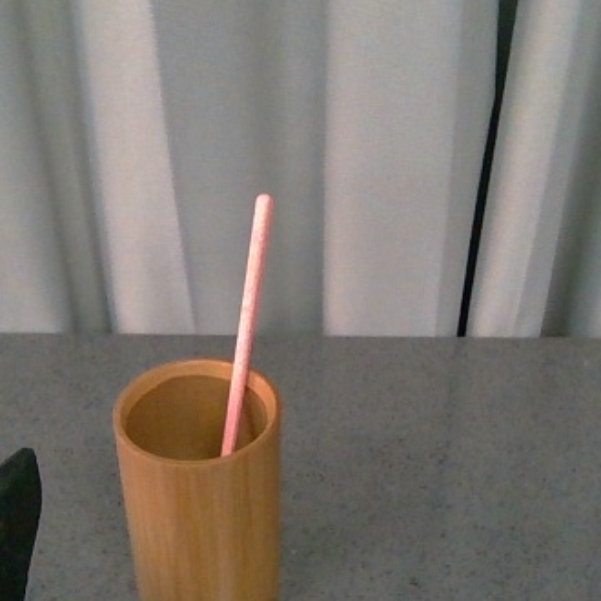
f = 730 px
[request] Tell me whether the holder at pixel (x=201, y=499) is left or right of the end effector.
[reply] left
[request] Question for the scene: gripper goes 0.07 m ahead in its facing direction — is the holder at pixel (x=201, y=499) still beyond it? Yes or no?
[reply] yes
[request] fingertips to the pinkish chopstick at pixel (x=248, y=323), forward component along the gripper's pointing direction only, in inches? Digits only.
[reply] 9.4
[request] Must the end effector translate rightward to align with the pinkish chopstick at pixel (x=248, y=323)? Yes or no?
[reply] no
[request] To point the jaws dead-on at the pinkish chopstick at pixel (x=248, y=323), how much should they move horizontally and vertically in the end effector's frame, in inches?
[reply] left: 0.7 and down: 4.8
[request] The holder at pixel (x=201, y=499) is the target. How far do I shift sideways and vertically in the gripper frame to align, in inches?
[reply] left: 1.5 and down: 6.6
